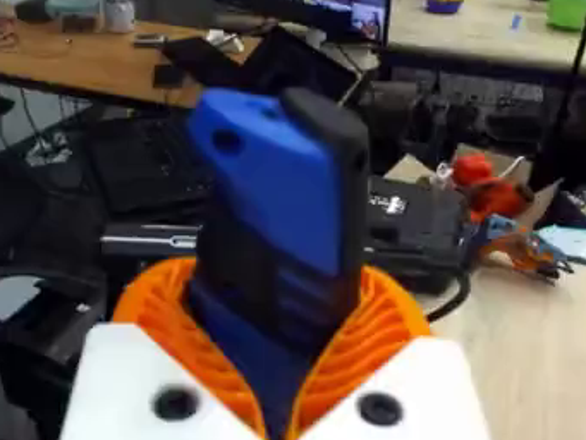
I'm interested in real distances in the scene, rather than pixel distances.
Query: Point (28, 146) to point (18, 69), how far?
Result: Close to 1.252 m.
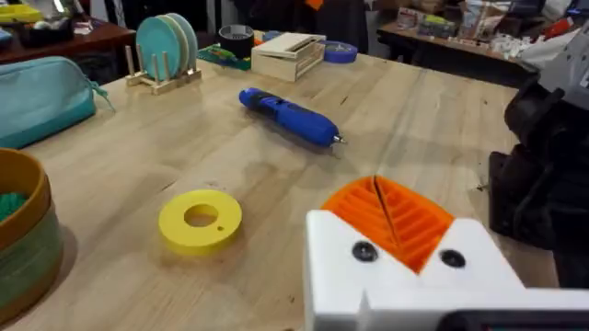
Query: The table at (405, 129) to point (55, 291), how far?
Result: Close to 0.542 m.
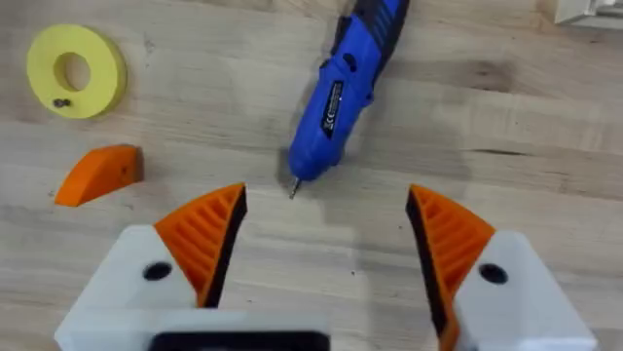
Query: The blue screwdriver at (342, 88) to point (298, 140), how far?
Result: Close to 0.061 m.
